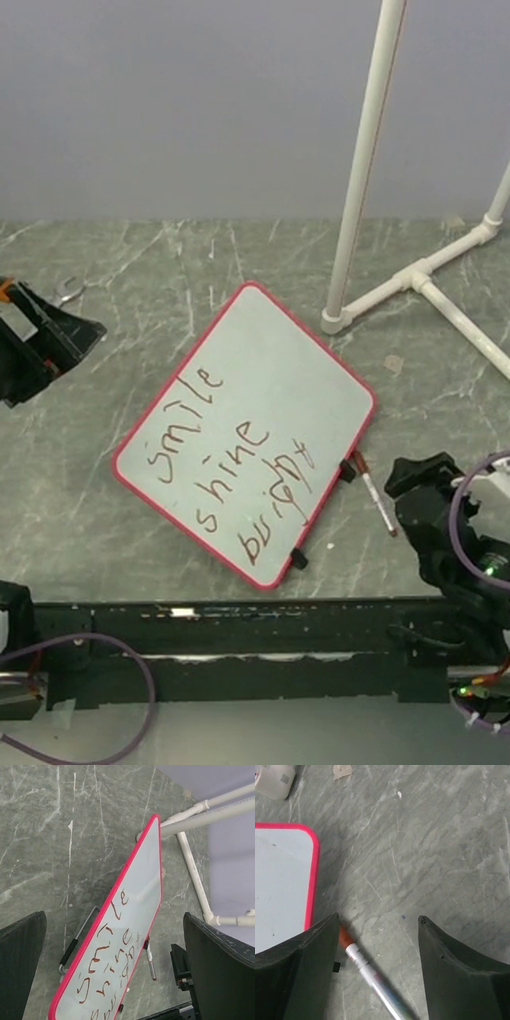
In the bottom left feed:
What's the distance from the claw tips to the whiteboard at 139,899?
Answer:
roughly 0.279 metres
